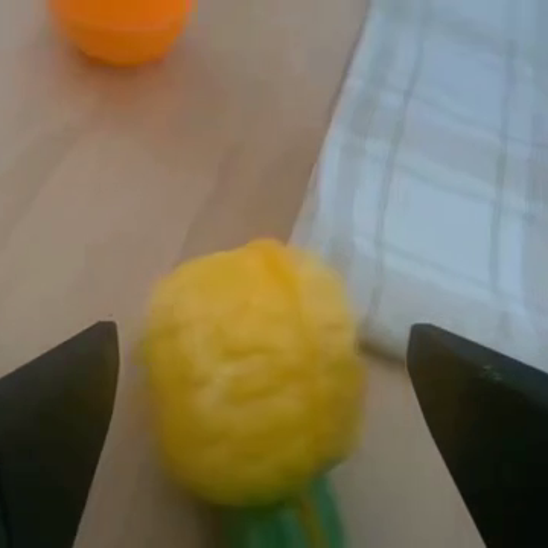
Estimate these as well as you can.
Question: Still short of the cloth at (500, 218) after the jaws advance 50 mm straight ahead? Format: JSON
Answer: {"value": true}

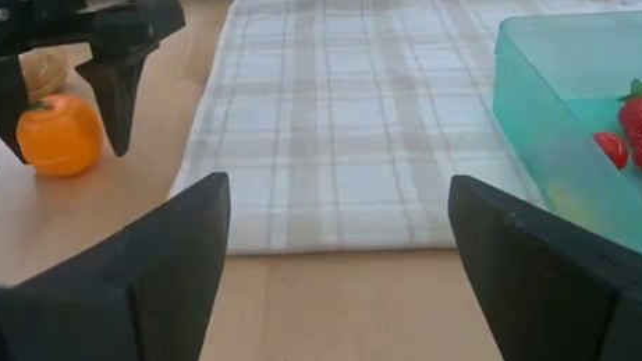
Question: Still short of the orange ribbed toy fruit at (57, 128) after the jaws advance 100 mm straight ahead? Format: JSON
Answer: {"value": true}

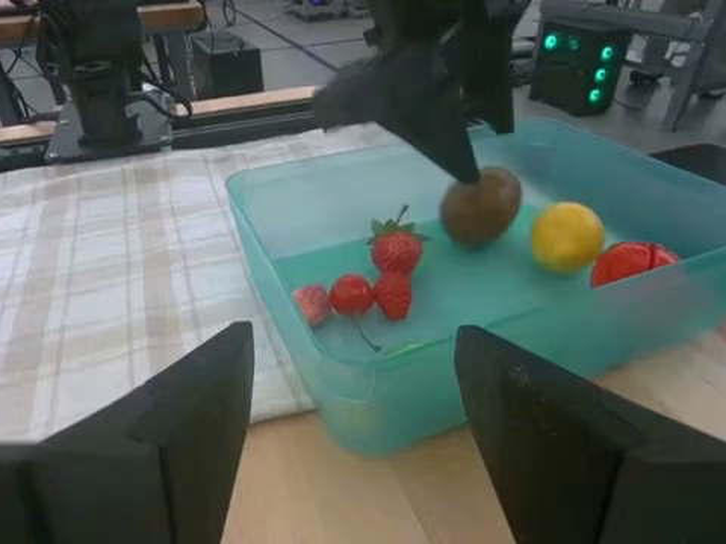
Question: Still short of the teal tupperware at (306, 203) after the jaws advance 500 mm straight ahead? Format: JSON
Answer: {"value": false}

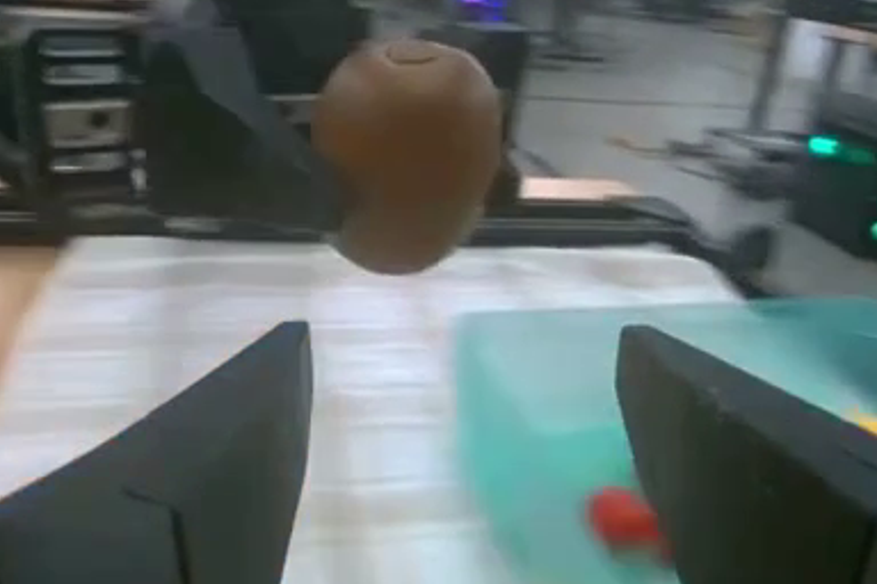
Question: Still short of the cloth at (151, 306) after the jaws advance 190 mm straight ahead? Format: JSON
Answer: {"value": true}

